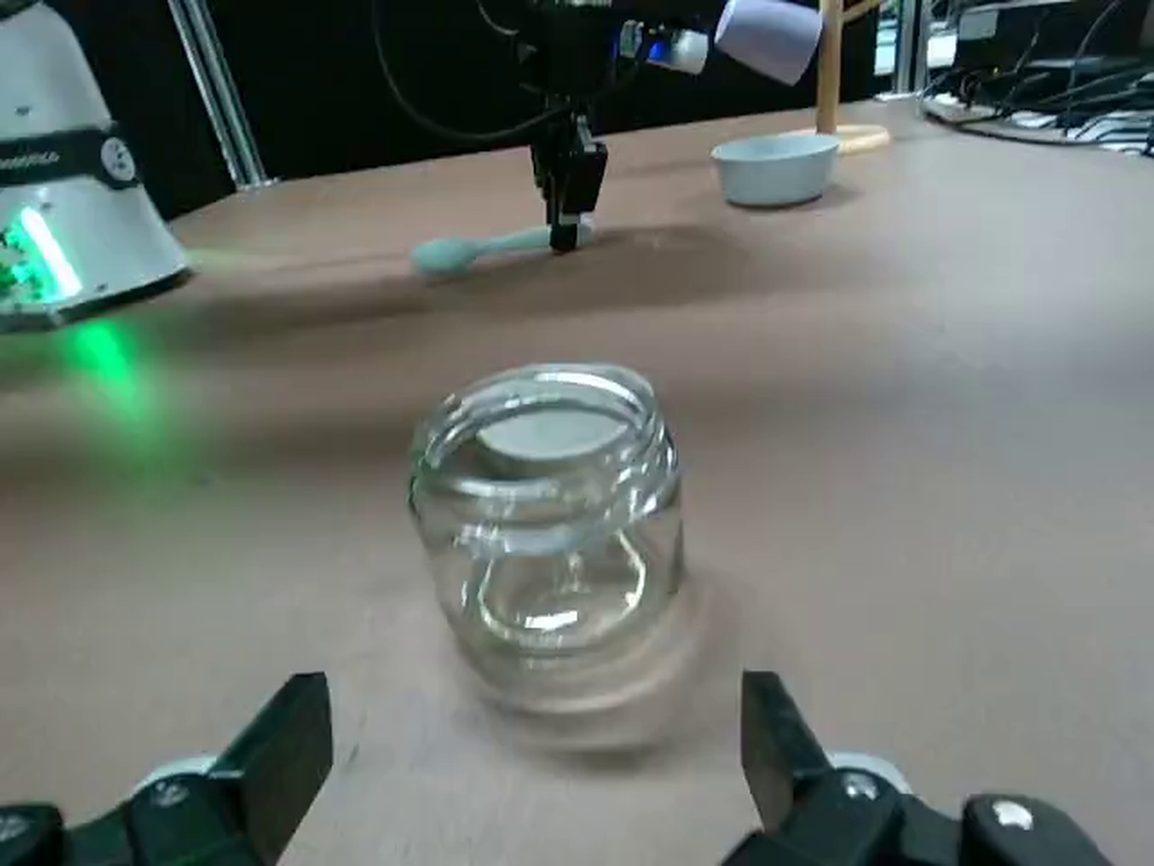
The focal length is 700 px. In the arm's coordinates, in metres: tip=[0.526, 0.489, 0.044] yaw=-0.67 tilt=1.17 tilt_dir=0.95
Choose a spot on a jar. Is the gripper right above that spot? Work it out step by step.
Jar: pixel (547, 469)
Spot straight below the gripper: (568, 798)
Gap right in the picture ≈ 0.001 m
Gap up in the picture ≈ 0.065 m
Picture right, in the arm's axes = (cos(yaw), sin(yaw)) = (cos(-0.67), sin(-0.67)) = (0.784, -0.621)
Picture up, in the arm's axes = (-sin(yaw), cos(yaw)) = (0.621, 0.784)
Move = gap right × picture right + gap up × picture up = 0.001 × (0.784, -0.621) + 0.065 × (0.621, 0.784) = (0.041, 0.050) m
Target = tip + move = (0.526, 0.489) + (0.041, 0.050) = (0.567, 0.539) m
Length of the move = √(0.041² + 0.050²) = 0.065 m
Lined up (within 0.02 m)? 0.065 ≥ 0.02, so no
